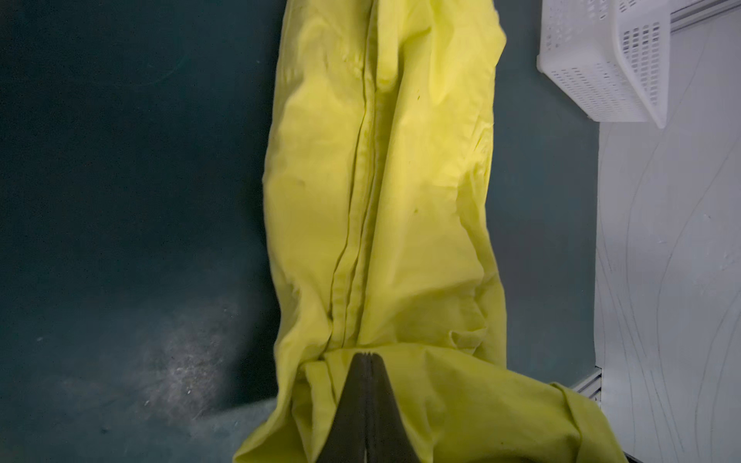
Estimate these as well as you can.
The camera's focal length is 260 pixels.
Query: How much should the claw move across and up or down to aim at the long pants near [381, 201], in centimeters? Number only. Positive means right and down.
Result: 1.0, -1.9
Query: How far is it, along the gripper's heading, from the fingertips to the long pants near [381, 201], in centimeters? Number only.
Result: 10.9
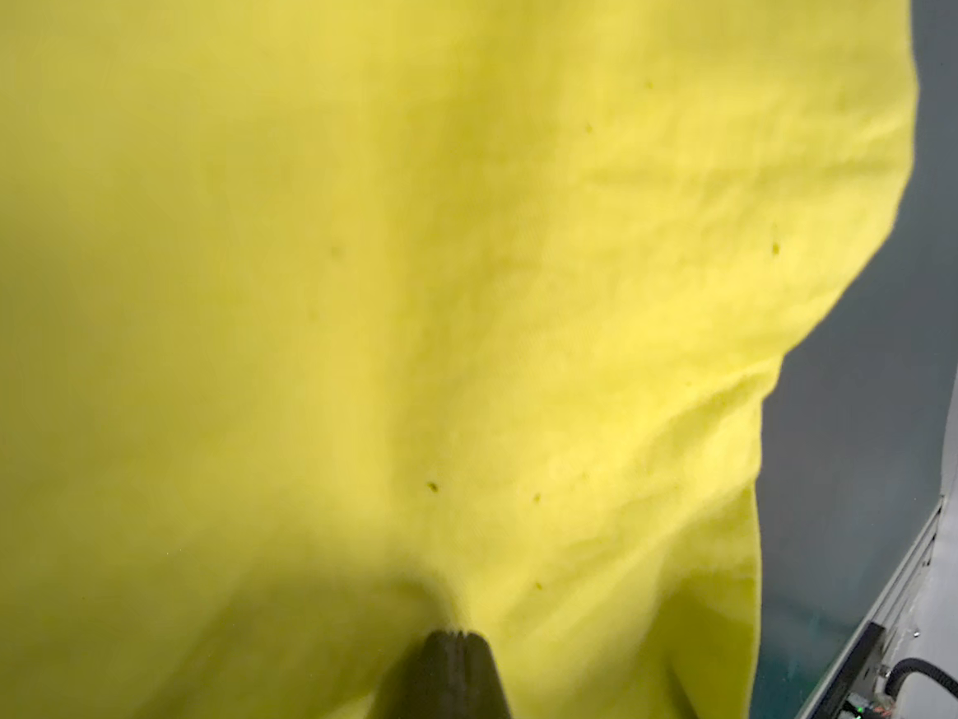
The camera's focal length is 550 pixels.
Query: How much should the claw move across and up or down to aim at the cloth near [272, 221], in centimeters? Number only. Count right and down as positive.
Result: -2.0, -7.3
